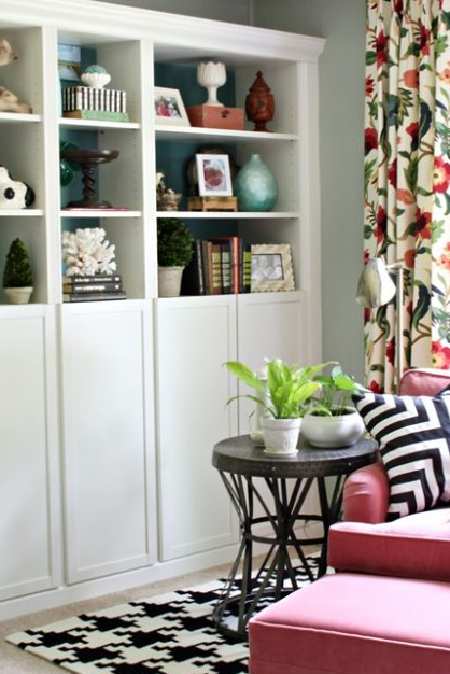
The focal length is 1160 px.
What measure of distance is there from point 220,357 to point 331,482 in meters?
0.93

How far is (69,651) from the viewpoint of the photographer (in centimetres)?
386

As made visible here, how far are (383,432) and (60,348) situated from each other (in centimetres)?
131

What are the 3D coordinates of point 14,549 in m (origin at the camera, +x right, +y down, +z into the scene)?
(-0.76, 0.77, 4.29)

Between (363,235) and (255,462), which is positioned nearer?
(255,462)

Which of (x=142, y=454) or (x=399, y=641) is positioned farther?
(x=142, y=454)

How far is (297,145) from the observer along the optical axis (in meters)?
5.14

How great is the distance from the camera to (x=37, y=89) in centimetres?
430

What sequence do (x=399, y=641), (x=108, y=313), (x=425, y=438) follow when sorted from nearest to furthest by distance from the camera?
(x=399, y=641) → (x=425, y=438) → (x=108, y=313)

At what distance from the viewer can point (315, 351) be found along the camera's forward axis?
5243mm

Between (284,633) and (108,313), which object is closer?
(284,633)

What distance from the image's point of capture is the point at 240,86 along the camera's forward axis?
5.37m

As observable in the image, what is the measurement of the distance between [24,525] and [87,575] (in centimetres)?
35

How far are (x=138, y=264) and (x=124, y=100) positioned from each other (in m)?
0.64

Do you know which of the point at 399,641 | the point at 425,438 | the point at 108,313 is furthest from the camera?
the point at 108,313

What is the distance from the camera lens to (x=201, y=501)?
15.9 ft

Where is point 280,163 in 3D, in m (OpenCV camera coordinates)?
(0.25, -0.78, 5.22)

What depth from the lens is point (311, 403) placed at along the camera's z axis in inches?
167

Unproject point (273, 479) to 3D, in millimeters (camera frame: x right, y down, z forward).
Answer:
(165, 478, 3916)

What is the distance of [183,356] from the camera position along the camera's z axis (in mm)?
4729

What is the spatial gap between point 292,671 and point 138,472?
5.89 feet

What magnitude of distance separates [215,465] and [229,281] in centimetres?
124

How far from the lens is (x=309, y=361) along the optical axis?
17.1 feet
